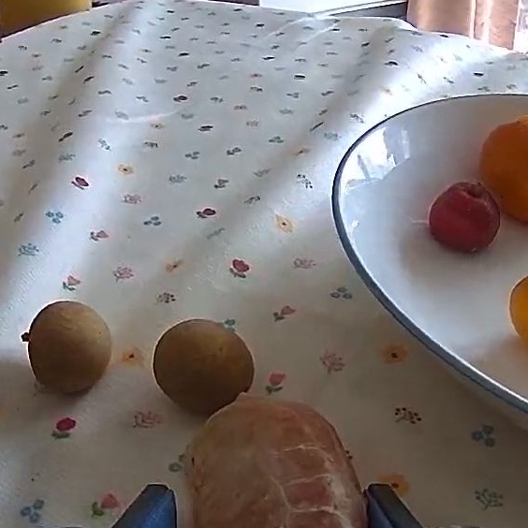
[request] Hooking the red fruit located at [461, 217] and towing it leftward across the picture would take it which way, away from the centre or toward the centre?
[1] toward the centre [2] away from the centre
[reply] [1]
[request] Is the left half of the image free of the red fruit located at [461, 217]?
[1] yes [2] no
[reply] [1]
